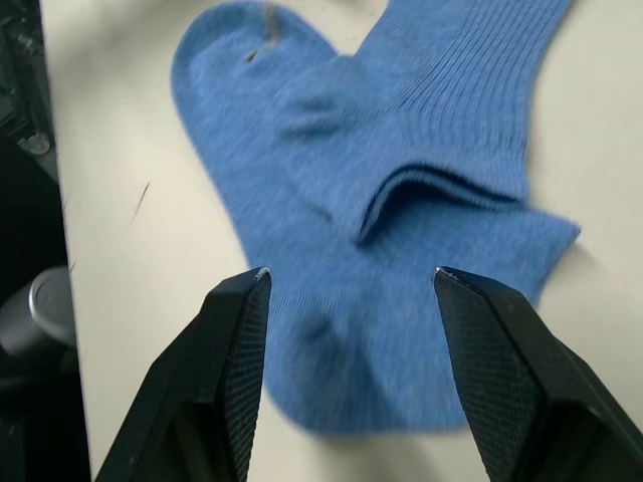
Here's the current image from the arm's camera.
point (305,430) depth (from camera)	11.2 centimeters.
camera depth of point (503,177)	12.6 centimeters.
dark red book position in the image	Not in the image.
